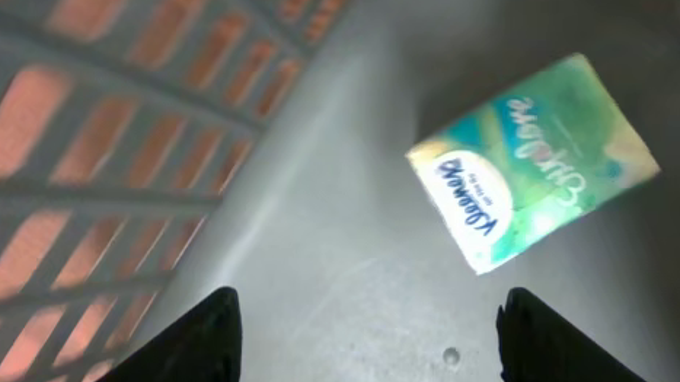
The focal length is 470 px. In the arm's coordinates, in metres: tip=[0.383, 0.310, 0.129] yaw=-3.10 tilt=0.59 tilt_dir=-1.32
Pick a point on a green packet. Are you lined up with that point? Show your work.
Green packet: at (542, 153)
Spot straight below the gripper: (395, 259)
Offset right in the image ≈ 0.053 m
Offset up in the image ≈ 0.041 m
Image right, in the arm's axes = (cos(yaw), sin(yaw)) = (cos(-3.10), sin(-3.10)) = (-0.999, -0.042)
Image up, in the arm's axes = (-sin(yaw), cos(yaw)) = (0.042, -0.999)
Move = offset right × image right + offset up × image up = 0.053 × (-0.999, -0.042) + 0.041 × (0.042, -0.999) = (-0.051, -0.043) m
Goal = tip + move = (0.383, 0.310) + (-0.051, -0.043) = (0.332, 0.267) m
Length of the move = √((-0.051)² + (-0.043)²) = 0.067 m
Lined up (within 0.02 m)? 0.067 ≥ 0.02, so no
